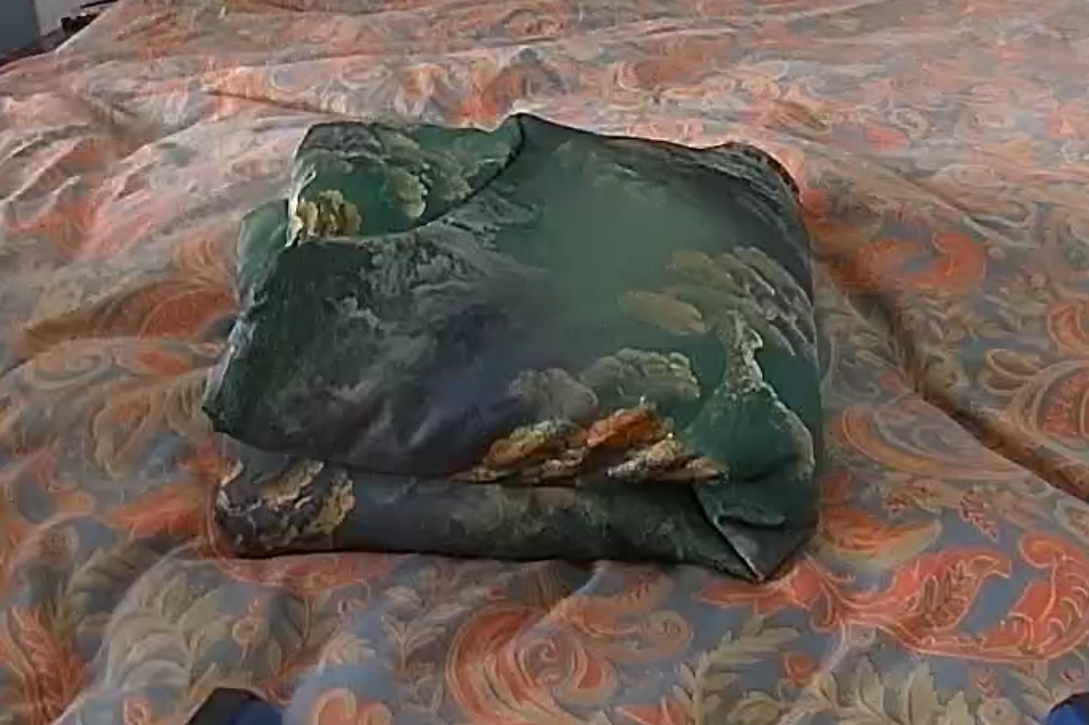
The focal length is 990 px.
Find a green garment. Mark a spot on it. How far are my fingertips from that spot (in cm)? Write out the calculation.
Where the fingertips would meet: at (663, 687), depth ≈ 12.9 cm
Green garment: at (529, 335), depth ≈ 38.0 cm
Ahead = object depth - fingertip depth = 38.0 - 12.9 = 25.1 cm
Right of the fingertips ≈ -5.0 cm
Down from the fingertips ≈ -6.8 cm
Straight-line distance = √(ahead² + right² + down²) = √(25.1² + (-5.0)² + (-6.8)²) = 26.5 cm
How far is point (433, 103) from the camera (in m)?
0.961
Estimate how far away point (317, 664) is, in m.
0.357
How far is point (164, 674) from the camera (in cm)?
34.6
